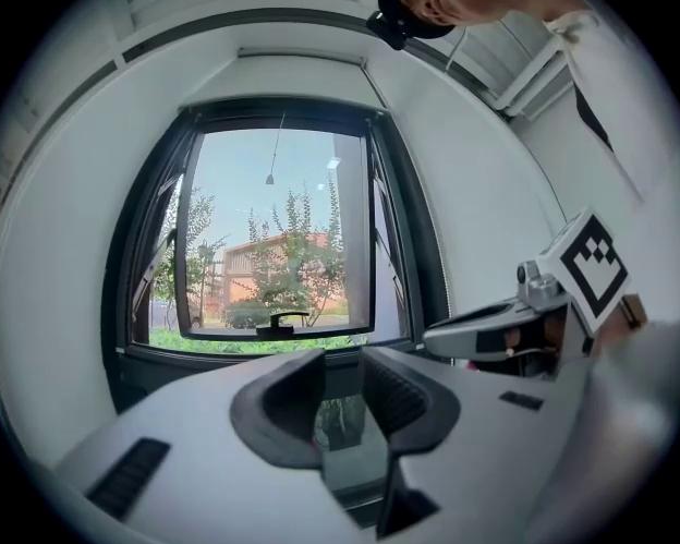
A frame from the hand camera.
Question: Estimate how far from the lens the point at column 230, row 184 is. Measure in cm. Answer in a sentence.
Answer: The camera depth at the point at column 230, row 184 is 45.7 centimetres.

Question: From where this photo was taken, how far away is the point at column 416, row 217 (cm)? Answer in a sentence.
Answer: In this image, the depth of the point at column 416, row 217 is roughly 37.5 centimetres.

Question: Is the point at column 493, row 266 or the point at column 243, row 137 the nearer one? Answer in a sentence.
Answer: Of the point at column 493, row 266 and the point at column 243, row 137, the camera is closer to the point at column 493, row 266.

Question: For this image, is the point at column 240, row 335 less than 90 centimetres away from the camera? (Y/N)
Answer: Y

Question: I'd like the distance from the camera to the point at column 290, row 253. Measure in cm. Answer in a sentence.
Answer: The range from the camera to the point at column 290, row 253 is 51.1 centimetres.

Question: depth from camera for the point at column 276, row 338
Measure in cm. Answer in a sentence.
Answer: Along the camera's viewing axis, the point at column 276, row 338 is 48.8 centimetres out.

Question: What distance is there between the point at column 240, row 335 and the point at column 416, row 217 (cm)? Answer in a sentence.
Answer: The point at column 240, row 335 and the point at column 416, row 217 sit about 61.8 centimetres from each other.

